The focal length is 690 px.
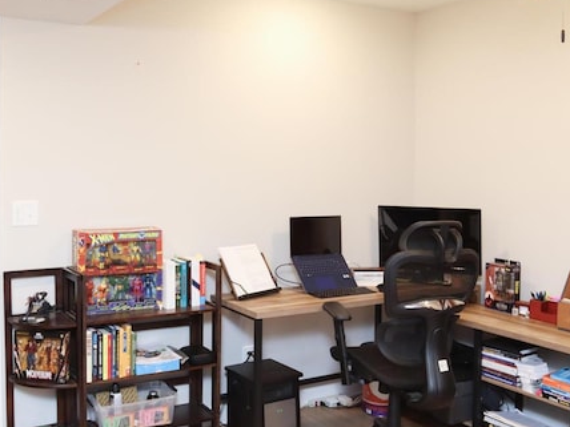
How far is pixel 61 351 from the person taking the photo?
10.1 ft

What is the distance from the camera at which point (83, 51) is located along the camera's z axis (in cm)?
329

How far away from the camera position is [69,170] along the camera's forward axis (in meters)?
3.30

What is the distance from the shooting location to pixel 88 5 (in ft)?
9.38

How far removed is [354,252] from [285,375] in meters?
1.06

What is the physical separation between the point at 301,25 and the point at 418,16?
0.90 m

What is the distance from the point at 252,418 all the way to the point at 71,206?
1.36 m

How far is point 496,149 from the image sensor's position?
3.98 metres

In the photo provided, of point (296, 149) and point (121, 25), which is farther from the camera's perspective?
point (296, 149)

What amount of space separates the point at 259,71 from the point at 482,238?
1.63 metres

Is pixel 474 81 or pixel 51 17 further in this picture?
pixel 474 81

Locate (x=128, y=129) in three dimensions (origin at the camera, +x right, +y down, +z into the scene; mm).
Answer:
(-796, -427, 3447)

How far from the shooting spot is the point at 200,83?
12.0ft

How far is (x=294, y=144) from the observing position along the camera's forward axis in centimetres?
400

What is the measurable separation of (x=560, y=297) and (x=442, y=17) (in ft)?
5.91

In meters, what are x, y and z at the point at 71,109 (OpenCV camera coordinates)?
(-1.04, -0.51, 3.28)

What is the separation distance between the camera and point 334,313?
326 centimetres

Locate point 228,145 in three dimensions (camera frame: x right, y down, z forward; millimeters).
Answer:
(-312, -373, 3758)

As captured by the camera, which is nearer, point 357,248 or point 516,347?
point 516,347

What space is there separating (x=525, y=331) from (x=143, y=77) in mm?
2235

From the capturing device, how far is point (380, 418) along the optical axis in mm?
3802
